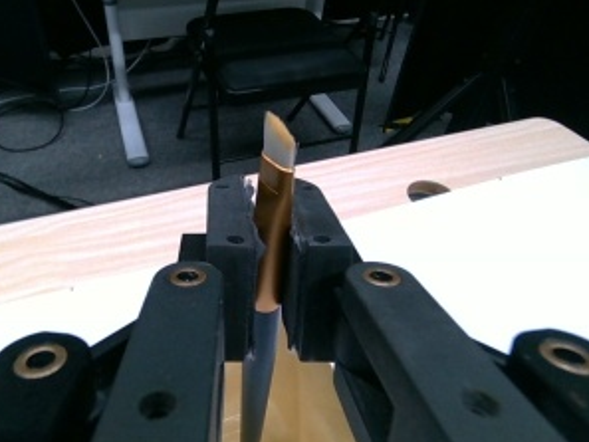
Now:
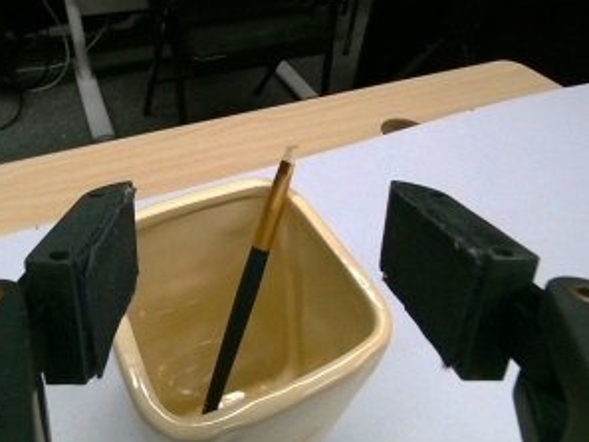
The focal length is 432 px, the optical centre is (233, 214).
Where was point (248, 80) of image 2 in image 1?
[282, 106]
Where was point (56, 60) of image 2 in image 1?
[97, 81]
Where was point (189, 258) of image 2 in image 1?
hidden
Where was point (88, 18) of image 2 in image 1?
[129, 43]
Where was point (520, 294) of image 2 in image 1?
on the gripper
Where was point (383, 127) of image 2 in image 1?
[410, 190]
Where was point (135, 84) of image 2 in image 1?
[171, 106]
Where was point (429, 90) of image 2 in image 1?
[460, 149]
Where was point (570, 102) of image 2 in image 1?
out of view
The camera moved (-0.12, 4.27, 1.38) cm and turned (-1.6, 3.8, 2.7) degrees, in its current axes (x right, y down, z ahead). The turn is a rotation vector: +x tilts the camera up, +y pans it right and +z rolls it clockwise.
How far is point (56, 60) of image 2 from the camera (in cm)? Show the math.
In image 1: (97, 81)
Lens distortion: small
With the camera's turn undone = (97, 81) rotated by (1.6, -3.8, -2.7) degrees = (57, 72)
Shift in y = 72 - 60 = 12 px
Pixels from centre = 72 - 214 = -142 px
Depth = (focal length * move down - pixels from centre * move ahead) / shift = (432 * 4.27 - (-142) * 1.38) / 12 = (1844.64 - (-195.96)) / 12 = 2040.6 / 12 = 170.0 cm
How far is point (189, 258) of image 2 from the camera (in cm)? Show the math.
In image 1: hidden, so can't triangulate
Depth ~ 18.6 cm
